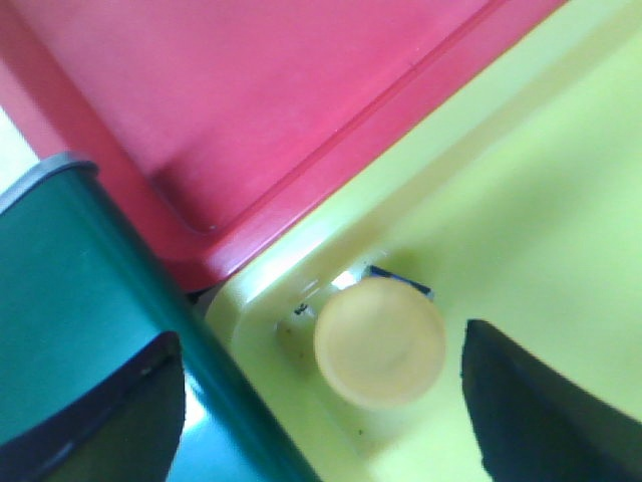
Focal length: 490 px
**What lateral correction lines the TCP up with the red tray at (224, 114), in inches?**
Left: 1.9 in

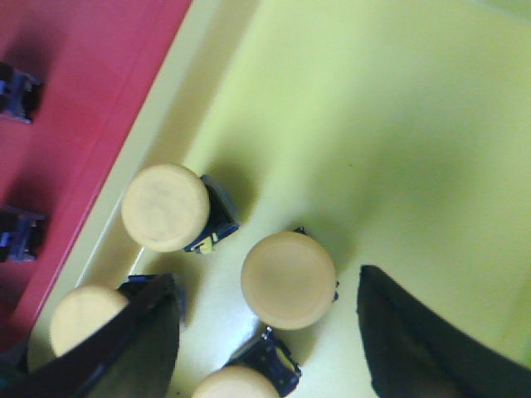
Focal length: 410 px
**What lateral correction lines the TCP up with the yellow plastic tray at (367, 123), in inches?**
Right: 2.2 in

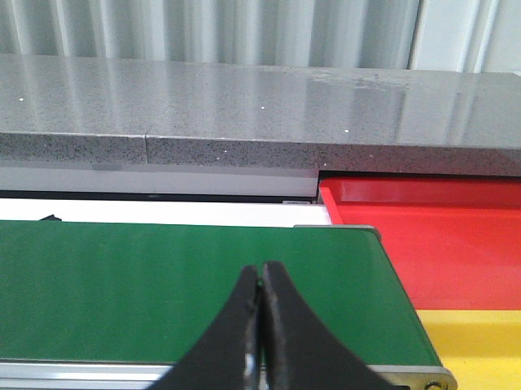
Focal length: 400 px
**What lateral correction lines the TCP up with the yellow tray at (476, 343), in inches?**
Right: 6.6 in

